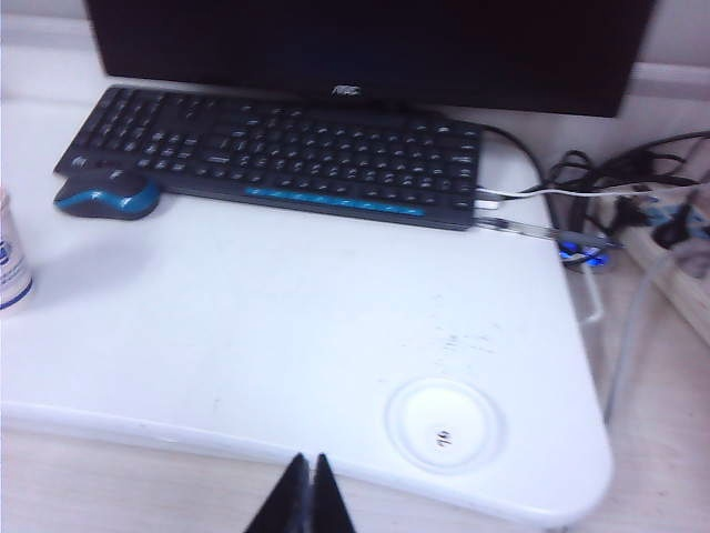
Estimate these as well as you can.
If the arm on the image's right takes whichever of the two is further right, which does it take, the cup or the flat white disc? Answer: The flat white disc
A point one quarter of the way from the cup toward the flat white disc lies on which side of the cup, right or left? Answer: Right
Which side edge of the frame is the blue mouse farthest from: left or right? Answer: Right
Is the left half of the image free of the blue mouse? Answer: No
